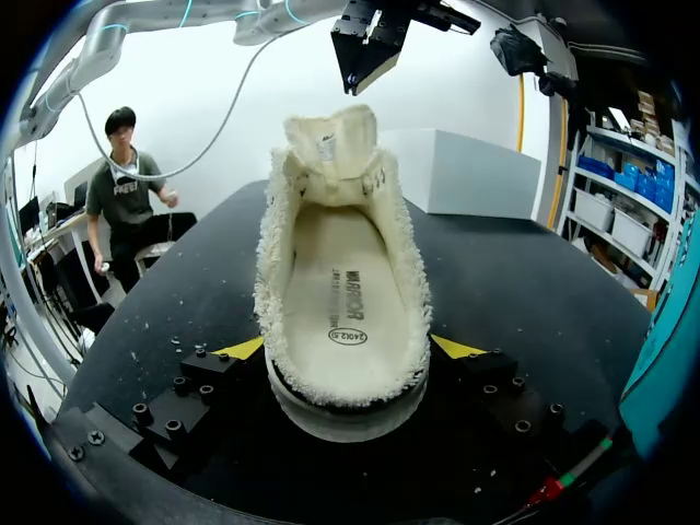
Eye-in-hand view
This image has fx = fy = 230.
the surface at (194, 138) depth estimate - 113.9 cm
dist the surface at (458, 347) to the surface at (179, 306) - 19.4 cm
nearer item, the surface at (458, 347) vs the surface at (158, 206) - the surface at (458, 347)
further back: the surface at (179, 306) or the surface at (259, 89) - the surface at (259, 89)
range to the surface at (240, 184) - 137.2 cm
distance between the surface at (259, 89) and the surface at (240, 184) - 66.5 cm
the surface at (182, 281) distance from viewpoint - 17.4 cm
